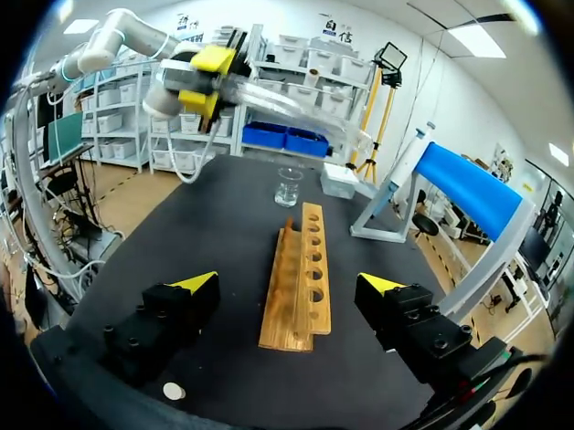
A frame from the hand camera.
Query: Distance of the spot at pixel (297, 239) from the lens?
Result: Roughly 14.4 in
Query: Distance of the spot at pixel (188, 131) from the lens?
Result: Roughly 70.2 in
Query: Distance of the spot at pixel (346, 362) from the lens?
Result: Roughly 7.6 in
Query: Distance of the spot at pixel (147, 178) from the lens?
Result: Roughly 74.9 in
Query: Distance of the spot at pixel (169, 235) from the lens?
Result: Roughly 13.0 in
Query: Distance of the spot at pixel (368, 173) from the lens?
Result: Roughly 77.4 in
